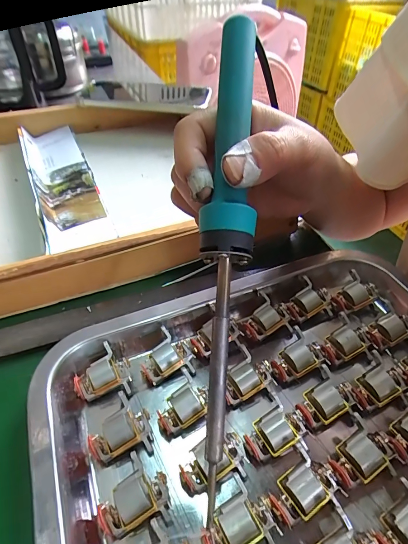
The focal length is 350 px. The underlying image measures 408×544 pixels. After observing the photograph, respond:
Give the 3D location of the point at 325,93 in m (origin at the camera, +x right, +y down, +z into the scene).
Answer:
(0.620, -0.913, 1.765)

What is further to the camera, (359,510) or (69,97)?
(69,97)

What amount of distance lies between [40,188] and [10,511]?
27.4 centimetres

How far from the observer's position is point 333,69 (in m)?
1.707

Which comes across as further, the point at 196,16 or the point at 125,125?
the point at 196,16

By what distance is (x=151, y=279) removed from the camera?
27.6 centimetres

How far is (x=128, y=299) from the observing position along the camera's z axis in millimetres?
253

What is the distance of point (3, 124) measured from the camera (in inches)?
16.65

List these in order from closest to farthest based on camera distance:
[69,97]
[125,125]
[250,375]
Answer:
[250,375], [125,125], [69,97]

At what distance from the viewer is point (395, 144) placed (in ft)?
0.758

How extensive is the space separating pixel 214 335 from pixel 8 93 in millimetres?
568

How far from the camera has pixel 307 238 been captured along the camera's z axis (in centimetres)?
31.6

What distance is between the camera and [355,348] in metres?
0.215

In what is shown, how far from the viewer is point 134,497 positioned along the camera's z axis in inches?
6.30

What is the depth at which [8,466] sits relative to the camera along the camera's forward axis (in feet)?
0.599

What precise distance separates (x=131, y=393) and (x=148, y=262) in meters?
0.099

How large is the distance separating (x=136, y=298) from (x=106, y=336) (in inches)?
1.67

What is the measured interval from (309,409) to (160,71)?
1271mm

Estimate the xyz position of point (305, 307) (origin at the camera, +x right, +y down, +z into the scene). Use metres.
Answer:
(0.070, 0.025, 0.239)

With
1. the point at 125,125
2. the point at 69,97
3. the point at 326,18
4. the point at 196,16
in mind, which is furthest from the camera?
the point at 326,18

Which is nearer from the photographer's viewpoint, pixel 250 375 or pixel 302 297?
pixel 250 375

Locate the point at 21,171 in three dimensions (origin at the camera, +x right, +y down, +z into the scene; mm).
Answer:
(-201, -111, 382)

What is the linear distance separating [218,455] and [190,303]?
10.5 cm
